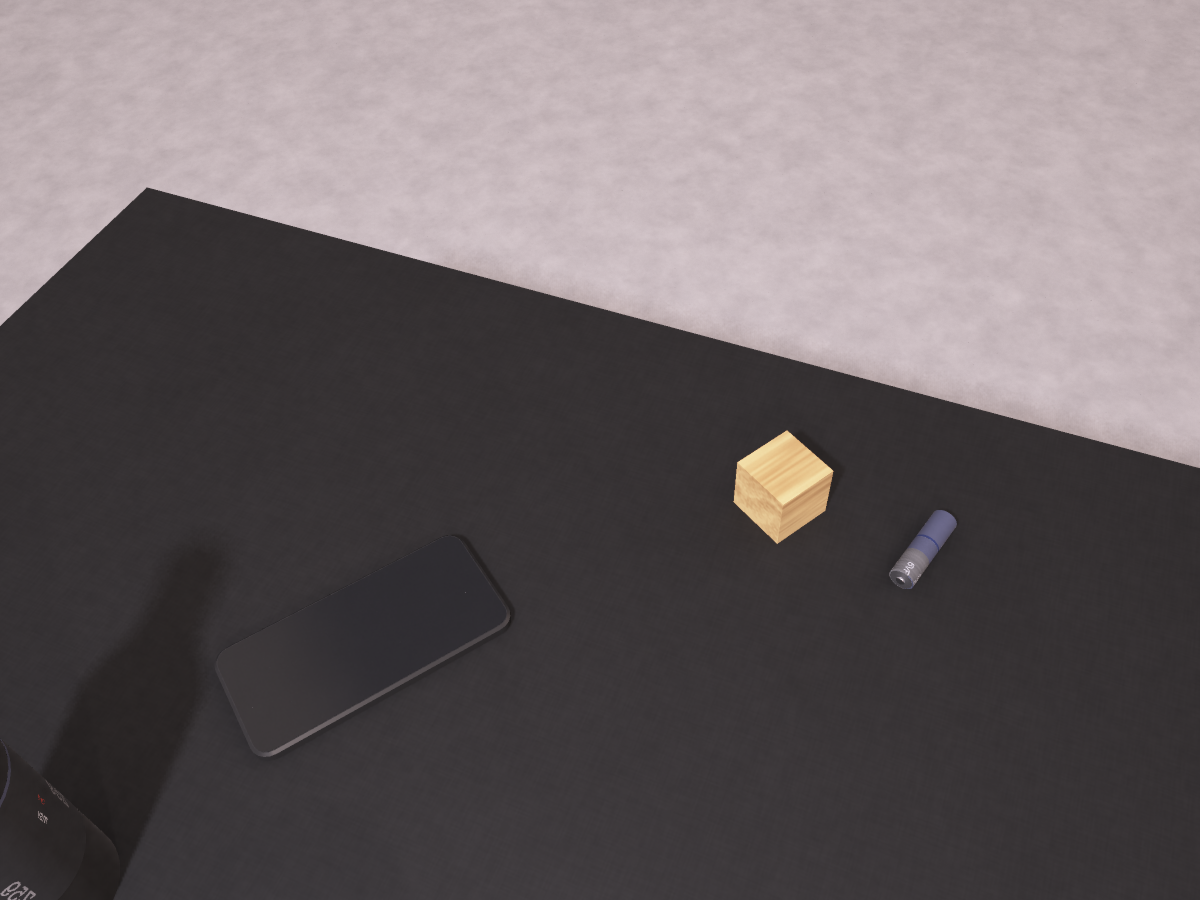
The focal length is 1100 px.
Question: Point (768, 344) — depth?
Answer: 1996 millimeters from the camera.

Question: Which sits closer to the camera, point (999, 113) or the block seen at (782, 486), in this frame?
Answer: That would be the block seen at (782, 486).

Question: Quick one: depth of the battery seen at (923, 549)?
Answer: Close to 592 millimeters.

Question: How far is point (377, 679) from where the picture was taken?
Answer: Close to 563 millimeters.

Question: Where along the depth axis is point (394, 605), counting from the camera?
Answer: Maybe 590 millimeters.

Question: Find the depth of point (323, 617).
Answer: Roughly 587 millimeters.

